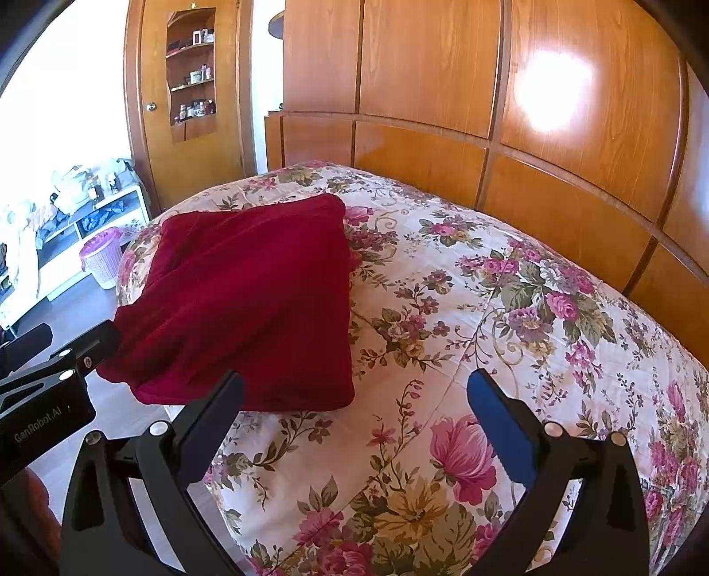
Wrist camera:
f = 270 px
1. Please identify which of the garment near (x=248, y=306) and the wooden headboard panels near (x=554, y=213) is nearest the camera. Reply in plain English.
From the camera's viewpoint, the closer of the garment near (x=248, y=306) and the wooden headboard panels near (x=554, y=213) is the garment.
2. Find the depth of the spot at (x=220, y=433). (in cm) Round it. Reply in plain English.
Looking through the camera, the spot at (x=220, y=433) is about 9 cm away.
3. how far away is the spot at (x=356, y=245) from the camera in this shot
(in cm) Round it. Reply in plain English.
The z-distance from the camera to the spot at (x=356, y=245) is 36 cm.
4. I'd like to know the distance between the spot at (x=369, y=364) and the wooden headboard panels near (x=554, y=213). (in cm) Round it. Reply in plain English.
A straight line from the spot at (x=369, y=364) to the wooden headboard panels near (x=554, y=213) would be 48 cm long.
